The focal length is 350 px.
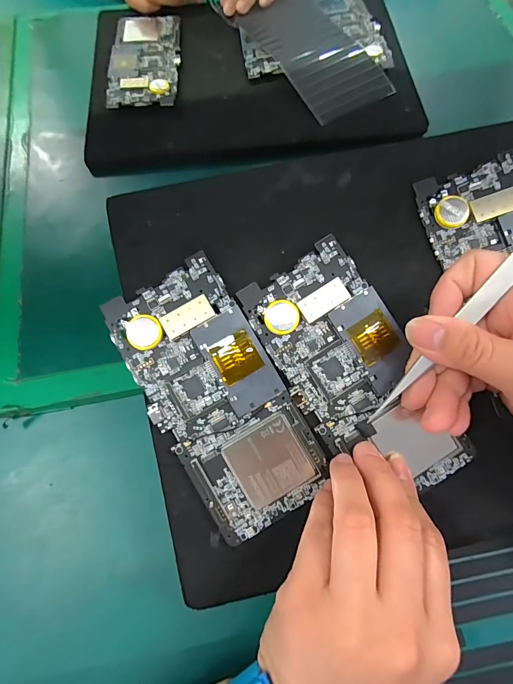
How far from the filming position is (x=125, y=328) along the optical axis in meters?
0.204

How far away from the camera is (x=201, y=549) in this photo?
204mm

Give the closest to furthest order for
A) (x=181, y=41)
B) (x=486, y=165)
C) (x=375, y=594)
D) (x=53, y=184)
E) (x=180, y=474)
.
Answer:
1. (x=375, y=594)
2. (x=180, y=474)
3. (x=486, y=165)
4. (x=53, y=184)
5. (x=181, y=41)

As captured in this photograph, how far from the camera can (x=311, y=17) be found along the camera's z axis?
39.3cm

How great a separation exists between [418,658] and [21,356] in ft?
1.010

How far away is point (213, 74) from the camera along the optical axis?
0.373 metres

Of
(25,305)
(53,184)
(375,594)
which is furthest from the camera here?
(53,184)

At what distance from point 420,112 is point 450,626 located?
0.414 m

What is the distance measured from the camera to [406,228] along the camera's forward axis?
229 mm

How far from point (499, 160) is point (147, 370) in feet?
0.841

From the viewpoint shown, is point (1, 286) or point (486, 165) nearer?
point (486, 165)

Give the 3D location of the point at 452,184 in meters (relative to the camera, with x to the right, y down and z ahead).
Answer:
(0.126, -0.101, 0.227)

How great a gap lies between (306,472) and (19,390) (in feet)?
0.747

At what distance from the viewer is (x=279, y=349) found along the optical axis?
0.209 meters

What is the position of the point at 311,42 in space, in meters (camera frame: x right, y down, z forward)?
(0.059, -0.321, 0.379)

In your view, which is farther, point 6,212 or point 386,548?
point 6,212

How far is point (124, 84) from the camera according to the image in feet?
1.176

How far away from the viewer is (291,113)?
356 mm

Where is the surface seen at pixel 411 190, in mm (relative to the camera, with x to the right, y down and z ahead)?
(101, -98, 230)

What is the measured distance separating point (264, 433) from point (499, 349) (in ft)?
0.404

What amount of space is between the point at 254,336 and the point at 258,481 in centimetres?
8.2

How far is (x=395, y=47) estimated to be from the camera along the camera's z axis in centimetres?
38.1

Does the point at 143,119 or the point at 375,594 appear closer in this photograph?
the point at 375,594
